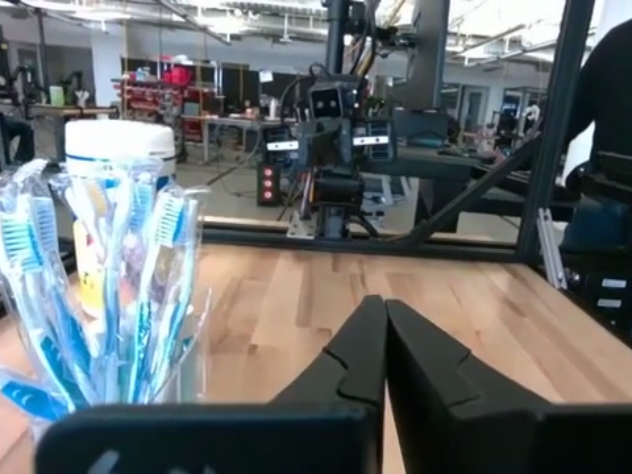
In terms of distance to the camera, between point <291, 156> and point <439, 345> the larger belongs to point <291, 156>.
In terms of distance to the camera, between point <493, 241> and point <602, 337> the larger belongs to point <493, 241>.
A straight line from point <602, 337> to point <348, 113> would be 438 mm long.
From where the picture was taken, point <593, 331> is about 519 mm away.
Point <447, 316> lies at roughly 537 mm from the camera.
